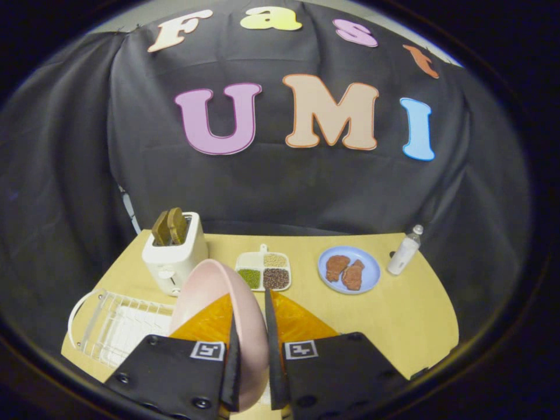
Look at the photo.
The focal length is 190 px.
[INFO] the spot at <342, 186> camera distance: 68.6 cm
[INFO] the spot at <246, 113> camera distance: 53.7 cm
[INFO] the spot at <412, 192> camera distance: 65.8 cm
